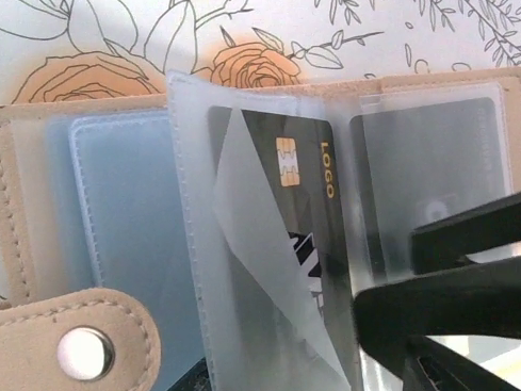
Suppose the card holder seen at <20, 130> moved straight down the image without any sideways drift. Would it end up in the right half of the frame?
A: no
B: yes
A
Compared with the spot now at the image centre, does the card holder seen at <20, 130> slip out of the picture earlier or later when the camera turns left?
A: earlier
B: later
B
